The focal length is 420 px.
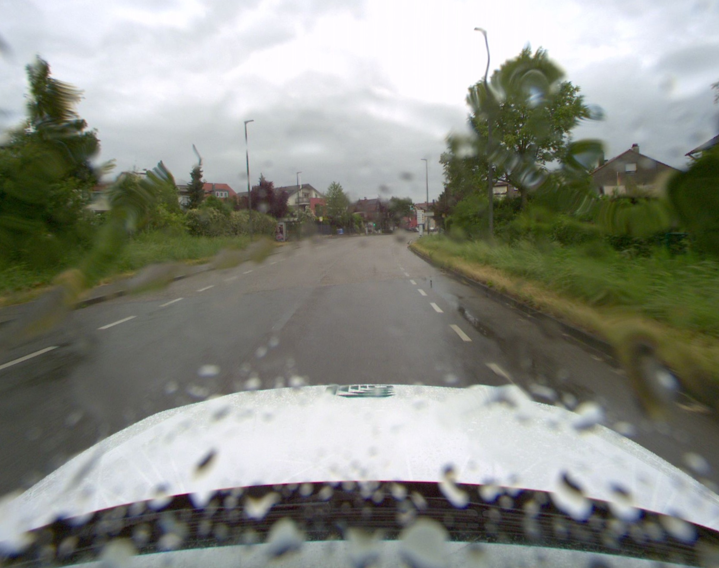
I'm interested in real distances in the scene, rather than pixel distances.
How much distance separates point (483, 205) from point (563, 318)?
82.9 feet

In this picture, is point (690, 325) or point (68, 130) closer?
point (690, 325)

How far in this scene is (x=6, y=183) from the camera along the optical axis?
37.2ft

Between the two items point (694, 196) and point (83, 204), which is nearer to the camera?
point (694, 196)

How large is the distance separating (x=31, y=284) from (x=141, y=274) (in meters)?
3.44

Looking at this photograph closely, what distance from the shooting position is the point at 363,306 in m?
8.50

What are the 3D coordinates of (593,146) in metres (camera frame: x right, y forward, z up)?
(14.56, 25.45, 8.46)

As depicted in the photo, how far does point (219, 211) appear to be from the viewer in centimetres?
3012

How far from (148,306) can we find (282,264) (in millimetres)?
9580

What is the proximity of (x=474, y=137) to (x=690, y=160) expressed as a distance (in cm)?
1468

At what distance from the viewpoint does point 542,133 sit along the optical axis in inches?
865

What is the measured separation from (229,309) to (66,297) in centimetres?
411

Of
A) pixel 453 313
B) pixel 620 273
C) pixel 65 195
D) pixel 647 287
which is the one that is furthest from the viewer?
pixel 65 195

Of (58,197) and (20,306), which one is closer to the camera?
(20,306)

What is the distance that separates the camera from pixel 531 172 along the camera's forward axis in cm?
2657

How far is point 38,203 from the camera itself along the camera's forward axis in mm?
11130

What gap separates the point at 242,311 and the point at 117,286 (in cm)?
506

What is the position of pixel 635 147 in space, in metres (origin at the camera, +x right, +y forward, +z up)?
(30.44, 45.19, 14.98)

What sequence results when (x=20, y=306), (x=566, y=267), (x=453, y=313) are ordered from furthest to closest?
(x=20, y=306)
(x=453, y=313)
(x=566, y=267)

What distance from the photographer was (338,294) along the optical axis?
32.7 ft

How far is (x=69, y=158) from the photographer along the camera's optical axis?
15.5 meters

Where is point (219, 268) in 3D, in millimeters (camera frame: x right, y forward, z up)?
(-5394, 16147, 647)

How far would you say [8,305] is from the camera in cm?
833
